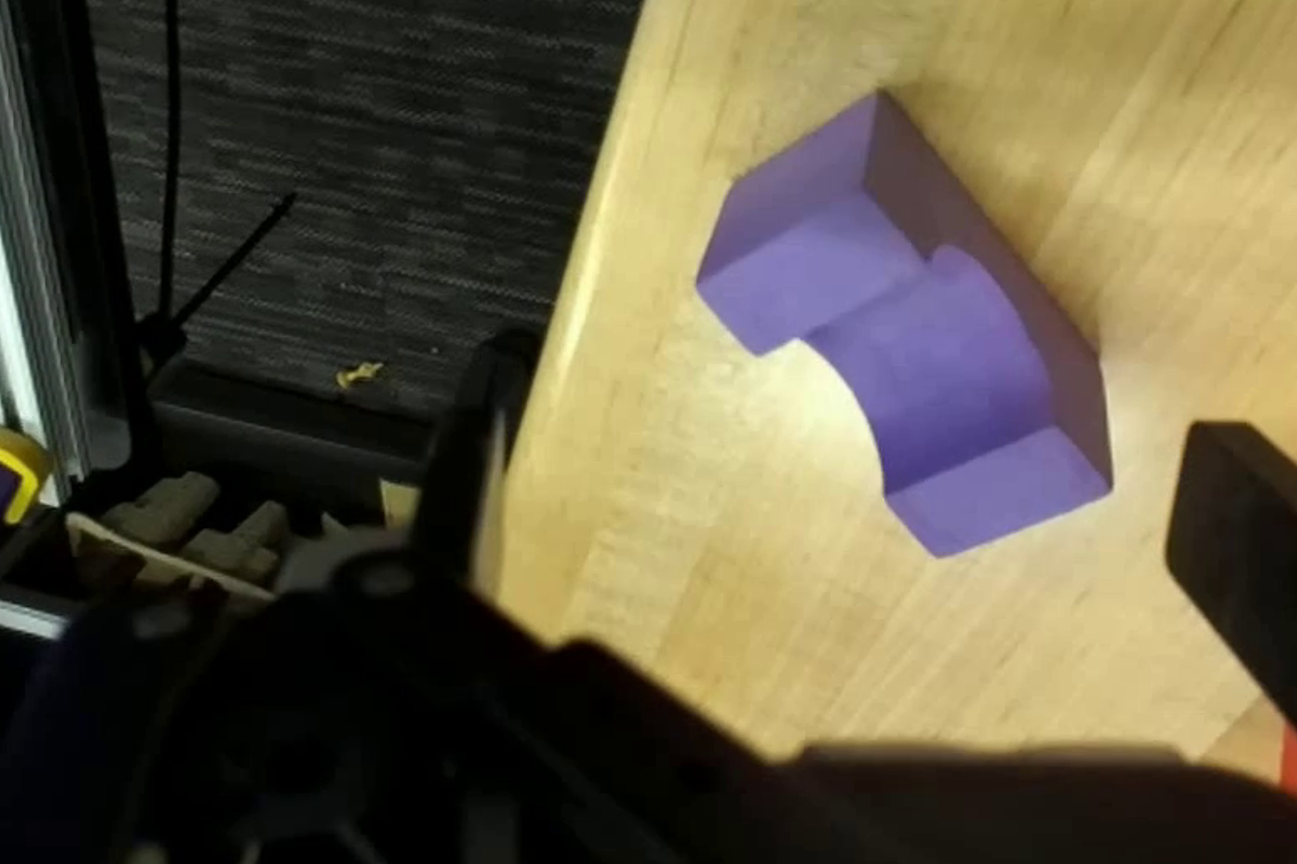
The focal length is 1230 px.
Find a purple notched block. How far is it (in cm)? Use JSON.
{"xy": [864, 262], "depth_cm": 20.5}
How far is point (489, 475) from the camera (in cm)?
13.6
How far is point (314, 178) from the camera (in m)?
1.508
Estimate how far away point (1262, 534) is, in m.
0.140
